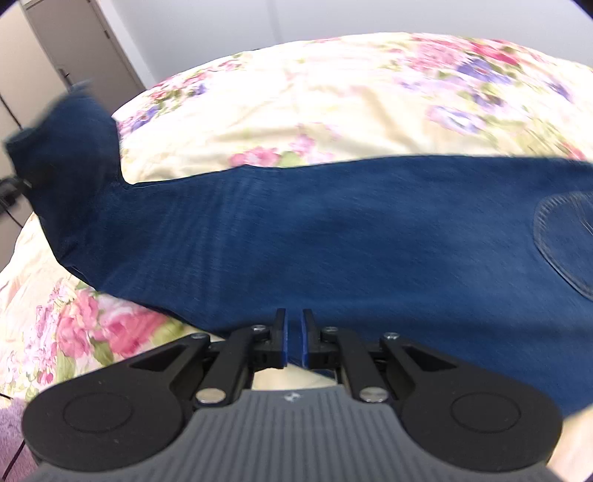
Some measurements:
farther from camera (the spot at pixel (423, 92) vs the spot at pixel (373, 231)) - the spot at pixel (423, 92)
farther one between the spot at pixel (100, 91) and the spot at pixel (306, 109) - the spot at pixel (100, 91)
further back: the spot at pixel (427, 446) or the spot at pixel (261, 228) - the spot at pixel (261, 228)
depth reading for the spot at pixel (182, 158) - 40.1 centimeters
